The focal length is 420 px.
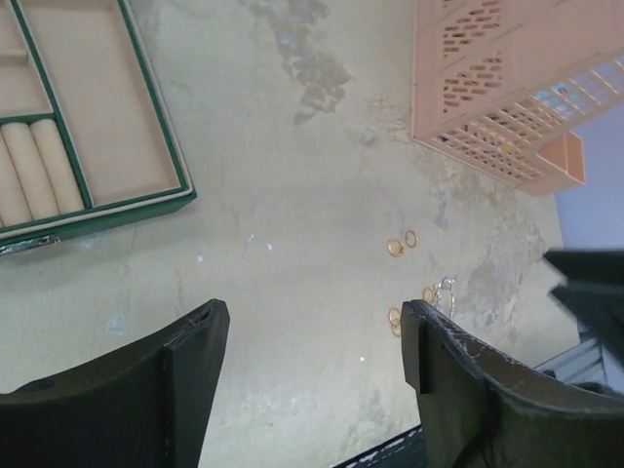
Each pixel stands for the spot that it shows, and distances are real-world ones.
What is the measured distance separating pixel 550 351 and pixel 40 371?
71.4cm

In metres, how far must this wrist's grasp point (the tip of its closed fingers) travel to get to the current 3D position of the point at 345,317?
0.320

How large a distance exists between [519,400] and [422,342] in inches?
2.32

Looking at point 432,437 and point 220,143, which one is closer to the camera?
point 432,437

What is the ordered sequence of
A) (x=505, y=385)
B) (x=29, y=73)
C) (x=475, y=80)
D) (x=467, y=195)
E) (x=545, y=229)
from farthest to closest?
(x=545, y=229)
(x=467, y=195)
(x=475, y=80)
(x=29, y=73)
(x=505, y=385)

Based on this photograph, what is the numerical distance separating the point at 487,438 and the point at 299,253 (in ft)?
1.223

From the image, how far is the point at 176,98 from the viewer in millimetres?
393

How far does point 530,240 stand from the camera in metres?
0.700

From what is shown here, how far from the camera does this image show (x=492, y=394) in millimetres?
69

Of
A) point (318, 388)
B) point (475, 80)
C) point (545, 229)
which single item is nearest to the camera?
point (318, 388)

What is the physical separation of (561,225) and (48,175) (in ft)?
2.827

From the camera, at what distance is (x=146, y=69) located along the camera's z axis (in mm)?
323

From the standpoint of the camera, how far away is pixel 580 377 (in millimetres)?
719

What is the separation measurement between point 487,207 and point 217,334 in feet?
1.953

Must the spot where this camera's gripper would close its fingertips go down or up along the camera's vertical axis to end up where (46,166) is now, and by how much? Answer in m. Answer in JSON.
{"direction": "up", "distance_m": 0.070}

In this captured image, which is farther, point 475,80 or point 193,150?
point 475,80

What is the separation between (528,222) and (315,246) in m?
0.454

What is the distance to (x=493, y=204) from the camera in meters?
0.652

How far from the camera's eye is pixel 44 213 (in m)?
0.274

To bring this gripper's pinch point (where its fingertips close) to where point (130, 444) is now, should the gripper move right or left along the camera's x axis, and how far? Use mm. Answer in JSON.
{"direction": "left", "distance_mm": 37}

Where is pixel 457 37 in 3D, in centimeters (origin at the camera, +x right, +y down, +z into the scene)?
(18.9, -25.4, 52.9)

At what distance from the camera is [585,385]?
2.365ft

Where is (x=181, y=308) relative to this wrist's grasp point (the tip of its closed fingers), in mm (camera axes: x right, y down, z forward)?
(-114, 37, 218)

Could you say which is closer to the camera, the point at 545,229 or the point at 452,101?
the point at 452,101

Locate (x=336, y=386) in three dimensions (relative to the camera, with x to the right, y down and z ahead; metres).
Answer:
(0.027, 0.161, 0.440)

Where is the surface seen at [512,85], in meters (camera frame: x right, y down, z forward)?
(0.220, -0.163, 0.443)

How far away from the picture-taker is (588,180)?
2.515 feet
